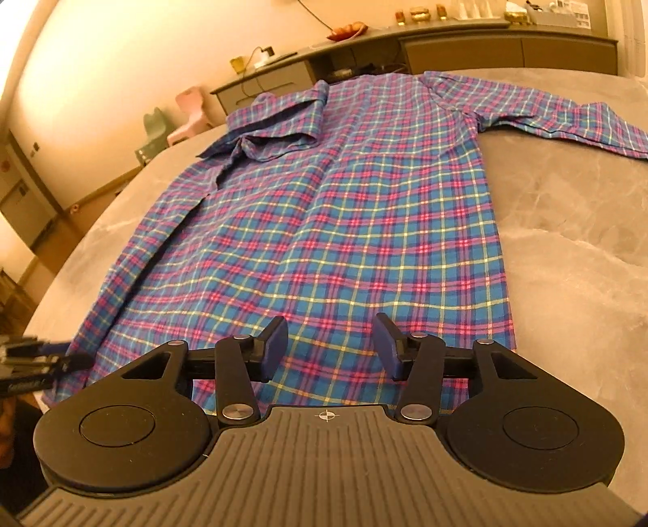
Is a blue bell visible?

No

